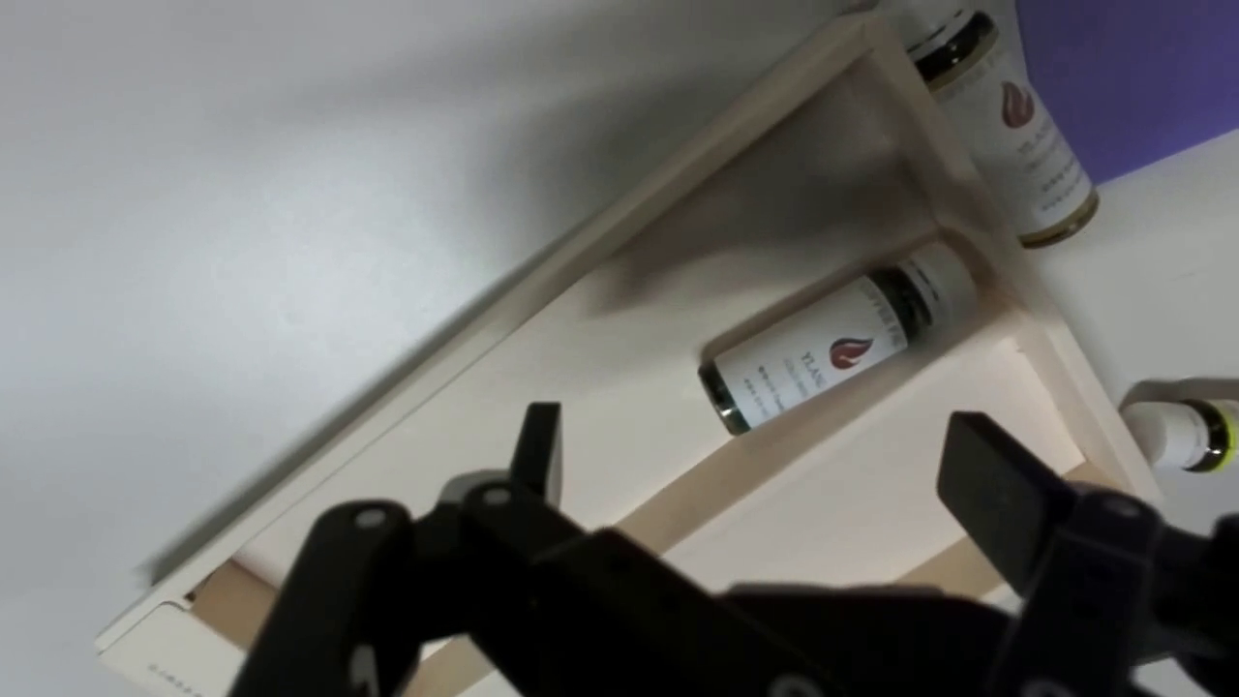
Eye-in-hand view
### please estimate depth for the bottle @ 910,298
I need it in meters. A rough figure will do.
0.19 meters

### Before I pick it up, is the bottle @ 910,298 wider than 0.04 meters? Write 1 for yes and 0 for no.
0

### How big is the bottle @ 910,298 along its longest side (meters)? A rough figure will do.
0.08 meters

